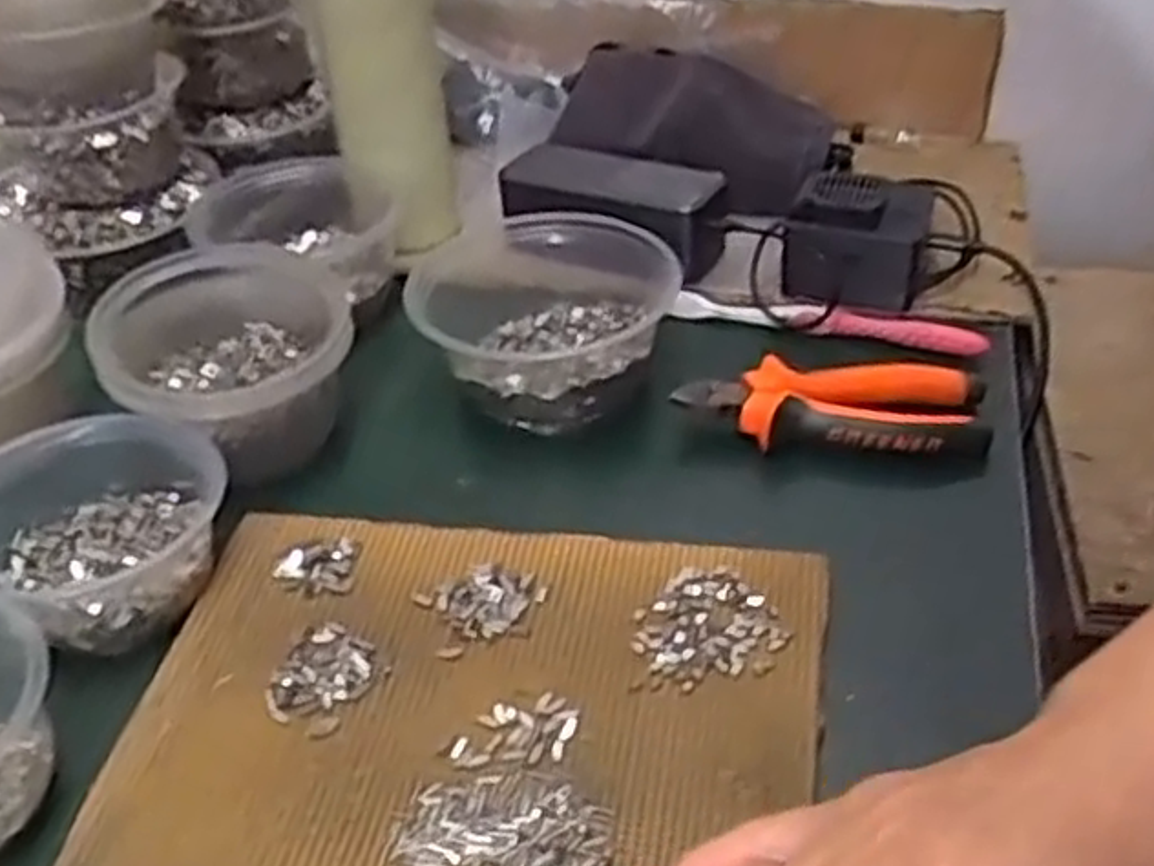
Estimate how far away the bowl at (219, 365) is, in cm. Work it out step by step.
Opposite edges: (85, 351), (351, 351)
Real size ≈ 13.2 cm
Apparent size = 351 − 85 = 266 px
Focal length ≈ 1160 px
Depth = focal length × real size / apparent size = 1160 × 13.2 / 266 = 57.6 cm
